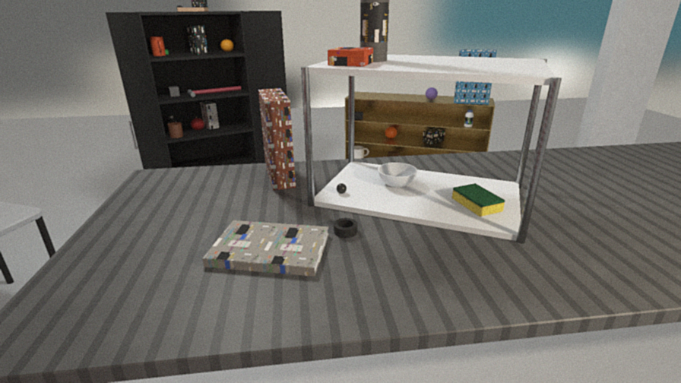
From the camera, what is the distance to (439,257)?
70.5cm

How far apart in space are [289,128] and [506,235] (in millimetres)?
532

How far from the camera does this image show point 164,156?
2.374 meters

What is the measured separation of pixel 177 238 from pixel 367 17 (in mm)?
591

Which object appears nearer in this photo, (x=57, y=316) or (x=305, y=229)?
(x=57, y=316)

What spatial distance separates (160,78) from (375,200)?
215.9cm

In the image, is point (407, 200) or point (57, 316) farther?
point (407, 200)

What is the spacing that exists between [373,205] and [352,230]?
123 mm

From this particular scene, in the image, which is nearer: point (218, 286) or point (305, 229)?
point (218, 286)

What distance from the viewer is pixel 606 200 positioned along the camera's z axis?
91.0cm

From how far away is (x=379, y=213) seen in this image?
84.2 cm

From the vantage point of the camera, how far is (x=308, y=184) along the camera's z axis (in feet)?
2.860

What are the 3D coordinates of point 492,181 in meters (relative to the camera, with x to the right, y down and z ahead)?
(0.387, -0.026, 0.985)

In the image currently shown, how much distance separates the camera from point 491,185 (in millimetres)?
960

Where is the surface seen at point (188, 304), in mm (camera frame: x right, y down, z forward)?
(-236, 175, 600)

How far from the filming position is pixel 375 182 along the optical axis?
984 millimetres

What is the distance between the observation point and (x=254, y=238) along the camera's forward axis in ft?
2.416
